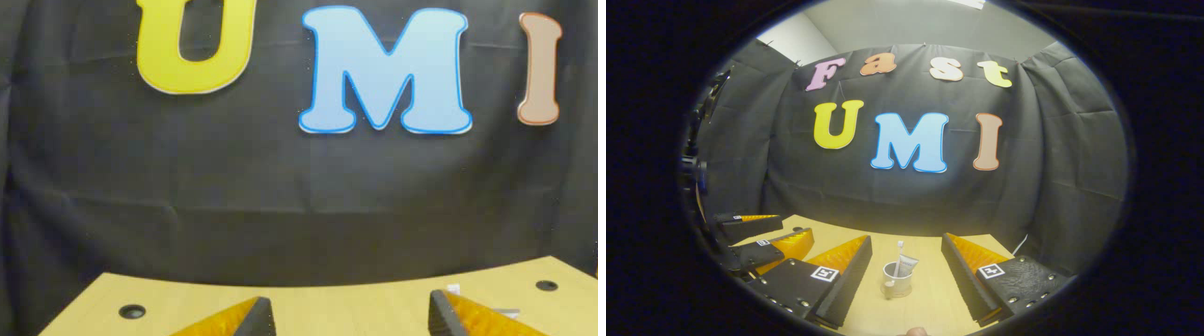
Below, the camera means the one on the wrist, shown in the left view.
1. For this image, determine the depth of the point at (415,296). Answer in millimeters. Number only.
648
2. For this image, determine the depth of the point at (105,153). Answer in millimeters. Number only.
645
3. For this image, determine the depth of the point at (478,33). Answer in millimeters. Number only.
584
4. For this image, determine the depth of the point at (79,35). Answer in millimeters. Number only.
593
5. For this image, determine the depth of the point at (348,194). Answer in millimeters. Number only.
674
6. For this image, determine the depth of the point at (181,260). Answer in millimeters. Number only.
695
